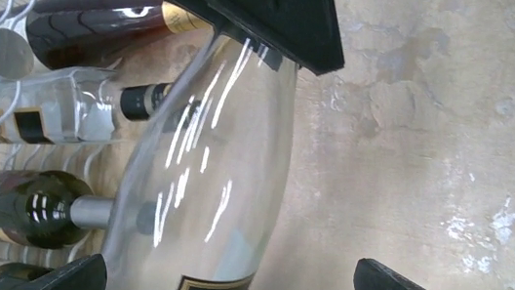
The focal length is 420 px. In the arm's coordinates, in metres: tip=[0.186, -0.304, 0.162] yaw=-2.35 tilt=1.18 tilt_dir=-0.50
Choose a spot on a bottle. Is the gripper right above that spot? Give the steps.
Bottle: at (192, 254)
Spot straight below the gripper: (370, 284)
Offset right in the picture ≈ -0.036 m
Offset up in the picture ≈ 0.008 m
Picture right, in the arm's axes = (cos(yaw), sin(yaw)) = (cos(-2.35), sin(-2.35)) = (-0.703, -0.711)
Picture up, in the arm's axes = (-sin(yaw), cos(yaw)) = (0.711, -0.703)
Move = offset right × picture right + offset up × picture up = -0.036 × (-0.703, -0.711) + 0.008 × (0.711, -0.703) = (0.031, 0.020) m
New position = tip + move = (0.186, -0.304) + (0.031, 0.020) = (0.217, -0.284) m
Distance to move = √(0.031² + 0.020²) = 0.037 m
Lined up (within 0.02 m)? 0.037 ≥ 0.02, so no
